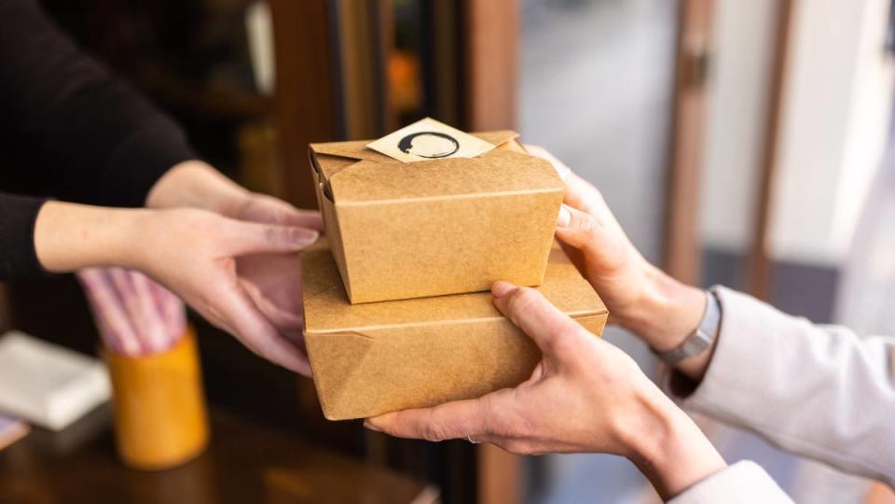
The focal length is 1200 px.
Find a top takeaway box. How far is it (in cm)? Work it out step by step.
Pixel: (435, 211)
Opposite edges: (322, 211), (557, 213)
Apparent span = sqrt((557 - 322)^2 + (213 - 211)^2) = 235 px
Real span: about 13.9 cm
Distance = focal length * real span / apparent span = 1200 * 13.9 / 235 = 71.0 cm
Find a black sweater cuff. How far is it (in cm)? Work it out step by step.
Pixel: (142, 164)
Opposite edges: (97, 203), (180, 130)
Apparent span = sqrt((180 - 97)^2 + (203 - 130)^2) = 111 px
Real span: about 8.4 cm
Distance = focal length * real span / apparent span = 1200 * 8.4 / 111 = 90.8 cm
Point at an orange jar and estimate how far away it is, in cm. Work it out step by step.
Pixel: (158, 405)
Opposite edges: (158, 469), (160, 353)
Apparent span = sqrt((160 - 158)^2 + (469 - 353)^2) = 116 px
Real span: about 9.4 cm
Distance = focal length * real span / apparent span = 1200 * 9.4 / 116 = 97.2 cm
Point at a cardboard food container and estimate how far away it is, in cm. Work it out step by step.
Pixel: (423, 341)
Opposite edges: (309, 355), (605, 321)
Apparent span = sqrt((605 - 309)^2 + (355 - 321)^2) = 298 px
Real span: about 18.0 cm
Distance = focal length * real span / apparent span = 1200 * 18.0 / 298 = 72.5 cm
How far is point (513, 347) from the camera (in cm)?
71.9
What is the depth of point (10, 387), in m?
1.052
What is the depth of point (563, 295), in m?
0.732
